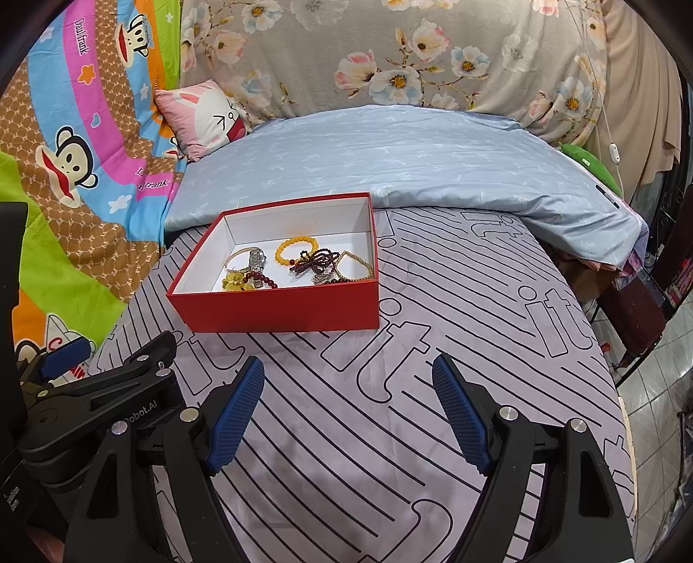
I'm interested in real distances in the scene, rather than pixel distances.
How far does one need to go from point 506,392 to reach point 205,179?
0.746 meters

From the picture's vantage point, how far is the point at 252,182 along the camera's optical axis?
51.1 cm

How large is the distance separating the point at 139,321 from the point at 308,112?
107.8 centimetres

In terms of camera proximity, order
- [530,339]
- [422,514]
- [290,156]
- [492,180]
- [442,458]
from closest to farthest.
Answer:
[422,514], [442,458], [530,339], [492,180], [290,156]

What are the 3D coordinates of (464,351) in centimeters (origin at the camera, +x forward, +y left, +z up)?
(24.1, -11.4, -5.9)

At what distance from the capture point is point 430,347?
25.0cm

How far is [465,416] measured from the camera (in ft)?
0.247

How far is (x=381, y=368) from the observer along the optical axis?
24.1 cm

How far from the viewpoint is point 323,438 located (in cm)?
20.0

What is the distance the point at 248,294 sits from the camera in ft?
0.774

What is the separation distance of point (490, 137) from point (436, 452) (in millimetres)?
981

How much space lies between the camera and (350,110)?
3.090ft

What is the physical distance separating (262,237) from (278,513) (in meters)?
0.372

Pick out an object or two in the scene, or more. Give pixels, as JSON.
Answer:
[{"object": "bed", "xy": [433, 390]}]

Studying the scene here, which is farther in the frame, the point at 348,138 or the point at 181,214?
the point at 348,138

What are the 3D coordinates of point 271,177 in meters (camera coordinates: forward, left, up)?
(0.519, 0.162, 0.241)

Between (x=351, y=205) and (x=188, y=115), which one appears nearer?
(x=351, y=205)

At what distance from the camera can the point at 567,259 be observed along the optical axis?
435 mm
